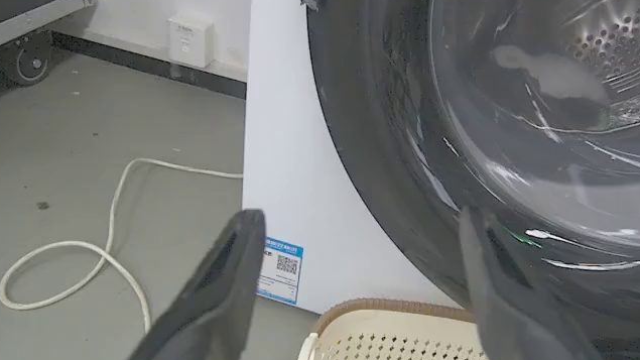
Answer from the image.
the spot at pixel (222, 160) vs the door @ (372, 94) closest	the door @ (372, 94)
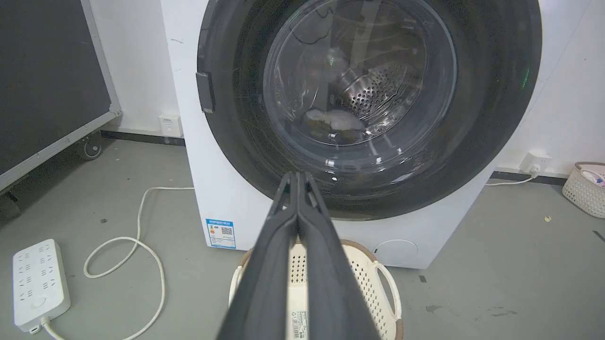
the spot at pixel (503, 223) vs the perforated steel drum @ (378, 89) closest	the perforated steel drum @ (378, 89)
